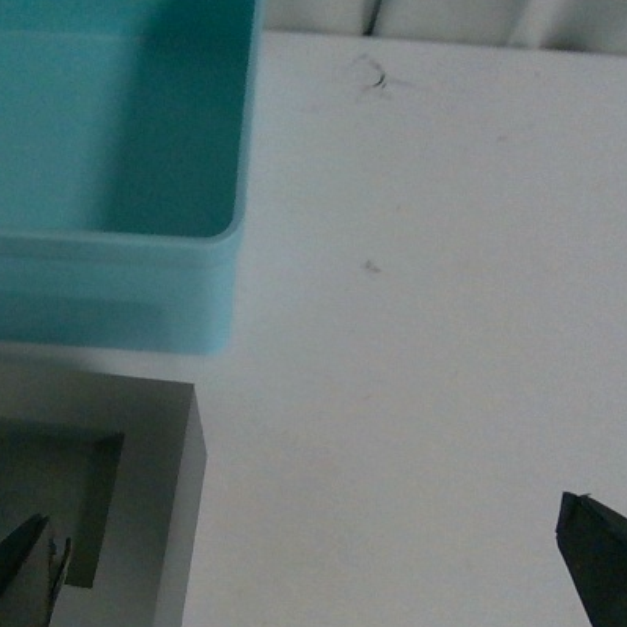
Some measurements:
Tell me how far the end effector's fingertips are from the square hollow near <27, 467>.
From the fingertips, the distance to the square hollow near <27, 467> comes to 0.133 m.
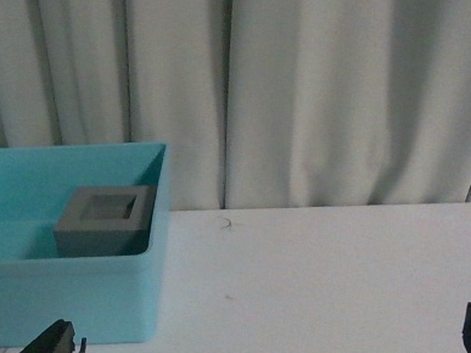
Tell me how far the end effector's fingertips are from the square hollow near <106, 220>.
From the fingertips, the distance to the square hollow near <106, 220> comes to 0.379 m.
